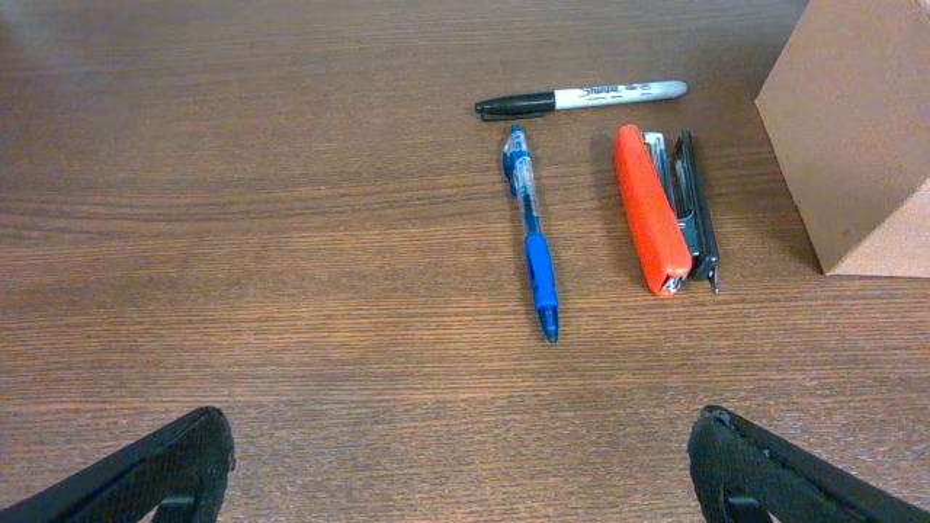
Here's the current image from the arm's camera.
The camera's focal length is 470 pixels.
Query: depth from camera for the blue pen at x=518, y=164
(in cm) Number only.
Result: 27.1
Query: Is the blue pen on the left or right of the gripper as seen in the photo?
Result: right
